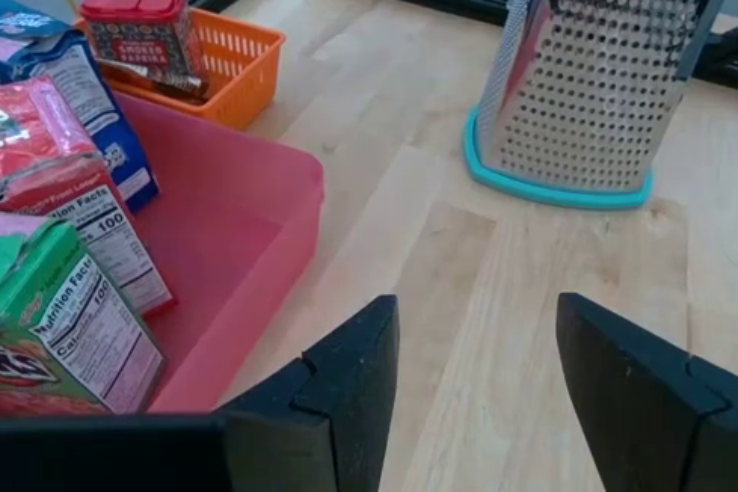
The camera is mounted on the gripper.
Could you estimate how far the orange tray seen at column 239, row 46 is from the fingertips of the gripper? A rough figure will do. 38 cm
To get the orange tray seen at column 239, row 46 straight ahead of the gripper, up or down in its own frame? up
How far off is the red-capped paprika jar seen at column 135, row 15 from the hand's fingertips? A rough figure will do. 36 cm
